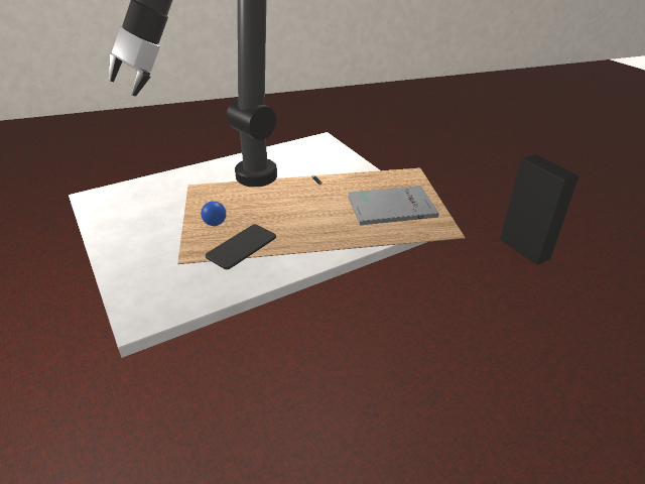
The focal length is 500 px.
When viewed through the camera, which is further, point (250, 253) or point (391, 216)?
point (391, 216)

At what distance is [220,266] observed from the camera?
1.082 meters

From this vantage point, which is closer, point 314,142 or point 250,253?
point 250,253

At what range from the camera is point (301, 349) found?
1970 millimetres

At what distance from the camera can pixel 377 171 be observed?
4.676 ft

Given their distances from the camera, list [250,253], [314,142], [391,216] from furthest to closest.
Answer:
[314,142] → [391,216] → [250,253]

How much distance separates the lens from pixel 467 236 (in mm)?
2577

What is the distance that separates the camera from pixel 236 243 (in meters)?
1.138

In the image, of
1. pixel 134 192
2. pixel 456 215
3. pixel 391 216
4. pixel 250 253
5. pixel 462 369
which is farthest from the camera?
pixel 456 215

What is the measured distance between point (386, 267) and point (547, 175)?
2.658ft

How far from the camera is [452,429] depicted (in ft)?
5.541

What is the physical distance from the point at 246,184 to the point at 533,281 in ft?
5.038

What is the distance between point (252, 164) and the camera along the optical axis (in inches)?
52.74

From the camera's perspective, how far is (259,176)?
1337 millimetres

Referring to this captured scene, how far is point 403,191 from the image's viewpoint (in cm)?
131.5

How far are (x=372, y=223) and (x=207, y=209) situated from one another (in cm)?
39.2

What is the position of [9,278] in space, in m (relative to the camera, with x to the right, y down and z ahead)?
(-1.436, 0.169, 2.311)

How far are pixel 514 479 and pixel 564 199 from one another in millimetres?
1212

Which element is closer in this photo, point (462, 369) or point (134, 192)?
point (134, 192)

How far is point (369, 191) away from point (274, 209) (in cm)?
25.2

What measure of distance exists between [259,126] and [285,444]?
3.358 ft

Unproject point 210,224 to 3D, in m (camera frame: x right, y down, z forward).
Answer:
(-0.264, -0.041, 1.185)

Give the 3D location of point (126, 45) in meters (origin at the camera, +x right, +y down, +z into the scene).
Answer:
(-0.382, -0.382, 0.982)
